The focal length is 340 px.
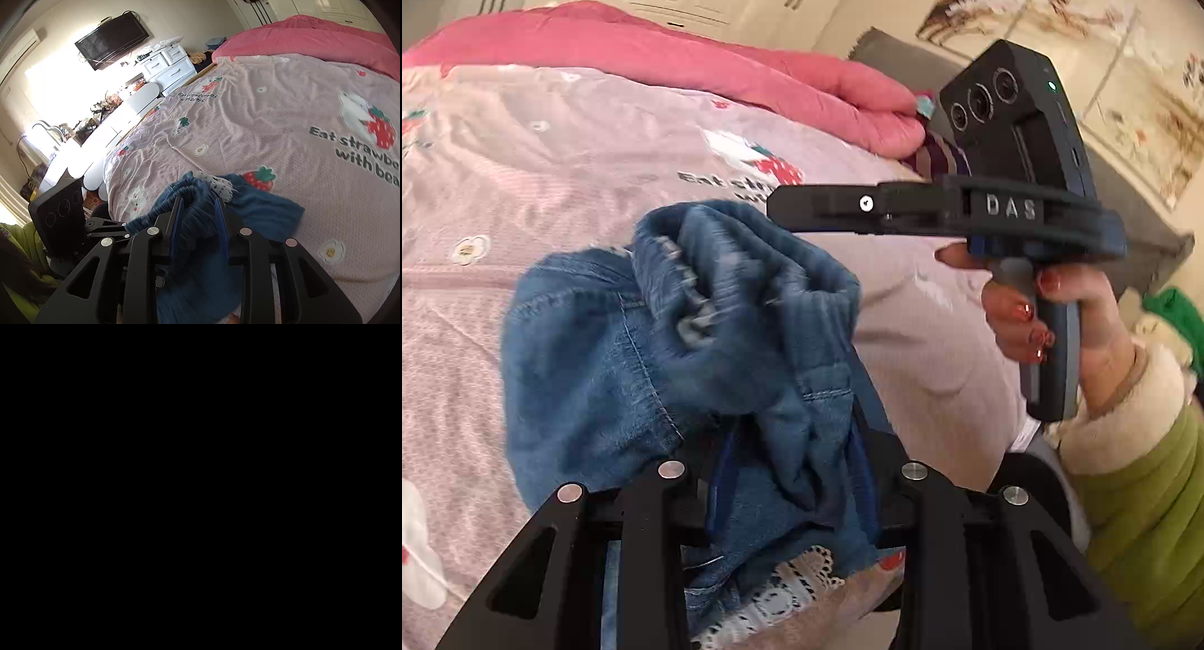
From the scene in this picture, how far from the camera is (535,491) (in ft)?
0.284

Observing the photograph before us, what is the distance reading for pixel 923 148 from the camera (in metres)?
1.104

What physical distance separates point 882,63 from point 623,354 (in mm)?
2230

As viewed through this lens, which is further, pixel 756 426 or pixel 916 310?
pixel 916 310

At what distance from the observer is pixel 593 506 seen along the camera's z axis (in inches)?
2.54

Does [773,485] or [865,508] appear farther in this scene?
[773,485]

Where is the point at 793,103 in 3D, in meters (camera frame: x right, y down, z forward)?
(-0.018, -0.521, 0.684)

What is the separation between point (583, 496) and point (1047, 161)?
7.91 inches

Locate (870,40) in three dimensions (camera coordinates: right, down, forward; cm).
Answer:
(46.2, -184.8, 163.1)

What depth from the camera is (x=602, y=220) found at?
0.231m

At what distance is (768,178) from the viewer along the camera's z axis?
1.346ft

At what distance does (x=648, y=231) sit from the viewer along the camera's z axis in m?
0.127

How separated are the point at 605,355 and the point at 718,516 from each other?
0.071 metres

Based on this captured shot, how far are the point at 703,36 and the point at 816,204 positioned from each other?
279.4 cm

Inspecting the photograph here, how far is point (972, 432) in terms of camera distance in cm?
26.7

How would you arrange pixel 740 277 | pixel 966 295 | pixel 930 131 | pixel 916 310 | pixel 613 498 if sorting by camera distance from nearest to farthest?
pixel 613 498
pixel 740 277
pixel 916 310
pixel 966 295
pixel 930 131

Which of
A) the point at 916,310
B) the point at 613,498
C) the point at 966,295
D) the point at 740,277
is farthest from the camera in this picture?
the point at 966,295

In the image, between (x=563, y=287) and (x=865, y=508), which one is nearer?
(x=865, y=508)

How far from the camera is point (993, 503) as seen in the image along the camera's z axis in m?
0.067

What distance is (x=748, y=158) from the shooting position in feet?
1.388

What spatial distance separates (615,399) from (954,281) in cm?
46.5

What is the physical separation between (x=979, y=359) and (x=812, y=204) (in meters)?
0.293

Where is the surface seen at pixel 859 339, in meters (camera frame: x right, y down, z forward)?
(0.044, 0.012, 0.268)
